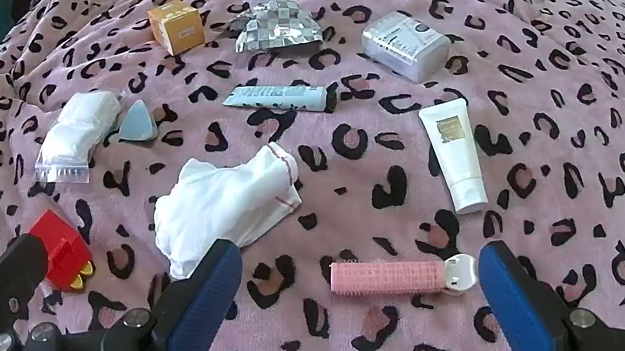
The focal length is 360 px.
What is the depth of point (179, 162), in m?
0.31
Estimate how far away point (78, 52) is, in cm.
38.4
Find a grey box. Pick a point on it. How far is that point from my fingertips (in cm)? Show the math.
Where the fingertips would meet: at (360, 241), depth ≈ 12.9 cm
Grey box: at (405, 46), depth ≈ 36.8 cm
Forward = object depth - fingertip depth = 36.8 - 12.9 = 23.9 cm
Right of the fingertips ≈ 4.9 cm
Down from the fingertips ≈ -13.7 cm
Straight-line distance = √(forward² + right² + down²) = √(23.9² + 4.9² + (-13.7)²) = 28.0 cm
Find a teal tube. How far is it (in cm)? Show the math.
Position in the image: (280, 97)
Opposite edges: (229, 94), (336, 100)
Size in the image = √((336 - 229)² + (100 - 94)²) = 107 px
True size ≈ 11.3 cm
Depth = focal length × true size / size in the image = 360 × 11.3 / 107 = 38.0 cm
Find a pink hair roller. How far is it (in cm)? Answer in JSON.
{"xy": [392, 277], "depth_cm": 24.5}
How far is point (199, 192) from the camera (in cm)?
25.6
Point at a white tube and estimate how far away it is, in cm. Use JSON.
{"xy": [454, 155], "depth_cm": 30.6}
